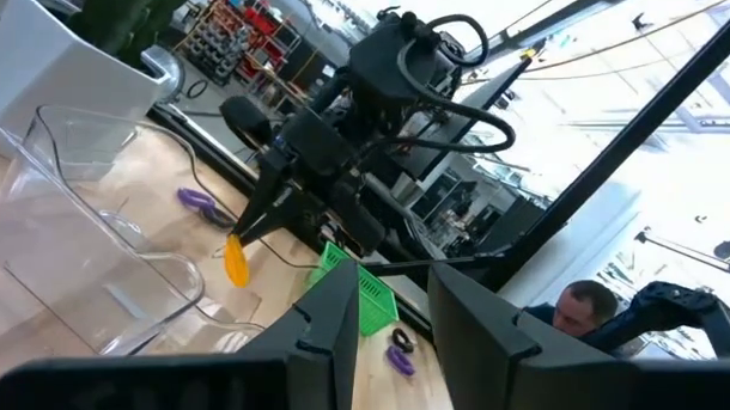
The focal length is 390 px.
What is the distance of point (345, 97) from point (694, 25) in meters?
3.487

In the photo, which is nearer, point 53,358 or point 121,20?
point 53,358

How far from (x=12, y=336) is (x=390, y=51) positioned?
293mm

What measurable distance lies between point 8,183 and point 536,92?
13.008 ft

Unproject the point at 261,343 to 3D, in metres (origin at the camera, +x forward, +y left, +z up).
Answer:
(0.062, 0.017, -0.022)

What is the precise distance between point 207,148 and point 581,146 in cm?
360.5

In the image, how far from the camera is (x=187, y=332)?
0.290 metres

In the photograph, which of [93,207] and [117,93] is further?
[117,93]

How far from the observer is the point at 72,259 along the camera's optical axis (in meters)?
0.270

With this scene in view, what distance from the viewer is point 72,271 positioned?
10.33 inches

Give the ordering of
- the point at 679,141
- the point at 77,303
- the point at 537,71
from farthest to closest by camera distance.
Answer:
the point at 537,71
the point at 679,141
the point at 77,303

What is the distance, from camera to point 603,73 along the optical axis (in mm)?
3232

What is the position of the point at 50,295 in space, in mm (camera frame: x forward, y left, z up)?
(238, 197, -57)

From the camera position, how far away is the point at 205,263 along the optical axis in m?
0.368

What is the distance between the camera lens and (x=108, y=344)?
0.240m

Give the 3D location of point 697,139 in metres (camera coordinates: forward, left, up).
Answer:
(2.969, -2.559, 0.507)

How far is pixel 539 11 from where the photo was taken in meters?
3.046

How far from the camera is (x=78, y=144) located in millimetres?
372

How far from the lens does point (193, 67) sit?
11.434ft

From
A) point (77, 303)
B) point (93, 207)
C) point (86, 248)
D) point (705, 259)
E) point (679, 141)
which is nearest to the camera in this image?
point (77, 303)

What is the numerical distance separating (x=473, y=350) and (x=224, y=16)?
397.3 cm

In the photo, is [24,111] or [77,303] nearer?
[77,303]

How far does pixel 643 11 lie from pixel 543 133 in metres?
1.192
